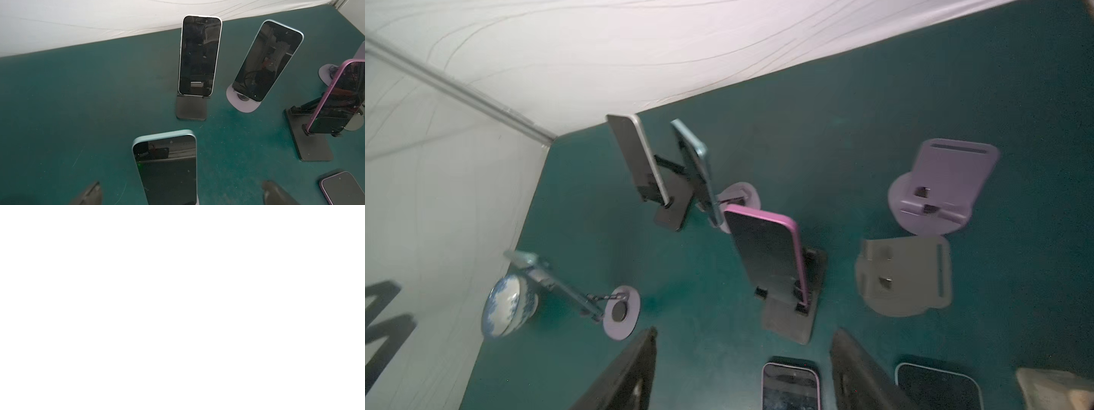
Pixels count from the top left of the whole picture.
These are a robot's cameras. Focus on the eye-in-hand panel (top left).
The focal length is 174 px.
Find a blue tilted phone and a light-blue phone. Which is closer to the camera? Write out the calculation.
Blue tilted phone: at (268, 59), depth ≈ 32.5 cm
Light-blue phone: at (164, 172), depth ≈ 21.2 cm
Compare the depths: 21.2 < 32.5
Closer to the camera: light-blue phone
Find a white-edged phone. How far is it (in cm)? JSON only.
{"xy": [200, 54], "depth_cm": 33.1}
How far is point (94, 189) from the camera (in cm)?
8.8
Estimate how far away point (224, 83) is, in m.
0.453
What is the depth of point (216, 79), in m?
0.457
